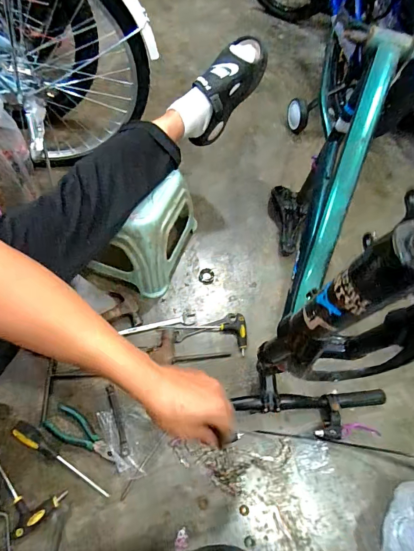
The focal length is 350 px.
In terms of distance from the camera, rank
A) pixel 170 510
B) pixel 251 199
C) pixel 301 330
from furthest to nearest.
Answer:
pixel 251 199
pixel 170 510
pixel 301 330

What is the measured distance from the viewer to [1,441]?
2.191 feet

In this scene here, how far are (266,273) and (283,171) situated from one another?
39.1 cm

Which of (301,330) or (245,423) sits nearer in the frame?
(301,330)

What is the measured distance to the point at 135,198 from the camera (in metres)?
0.706

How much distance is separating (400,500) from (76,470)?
0.610m

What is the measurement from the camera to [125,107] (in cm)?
94.2

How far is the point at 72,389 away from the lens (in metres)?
0.727

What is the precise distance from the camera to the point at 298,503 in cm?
67.3

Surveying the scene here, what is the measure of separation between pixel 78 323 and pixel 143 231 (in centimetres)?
37.9

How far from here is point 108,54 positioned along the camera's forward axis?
77.7 centimetres

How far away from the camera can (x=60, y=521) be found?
622mm

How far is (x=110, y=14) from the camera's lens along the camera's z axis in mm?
706

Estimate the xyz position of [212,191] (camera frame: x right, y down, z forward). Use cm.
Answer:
(1.6, -26.3, 107.7)

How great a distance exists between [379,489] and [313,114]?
3.913 feet

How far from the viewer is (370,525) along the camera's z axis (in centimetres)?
66.7

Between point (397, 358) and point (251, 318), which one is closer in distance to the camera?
point (397, 358)

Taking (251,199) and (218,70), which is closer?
(218,70)

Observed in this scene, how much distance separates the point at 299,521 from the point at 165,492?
0.261 m

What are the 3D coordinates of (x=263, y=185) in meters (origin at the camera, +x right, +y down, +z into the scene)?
(0.178, -0.286, 1.092)

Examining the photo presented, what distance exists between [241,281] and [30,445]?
1.921 feet

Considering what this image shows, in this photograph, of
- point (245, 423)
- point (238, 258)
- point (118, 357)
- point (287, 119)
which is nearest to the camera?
point (118, 357)

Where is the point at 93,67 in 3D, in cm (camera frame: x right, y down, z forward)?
(-26.5, -48.8, 80.9)
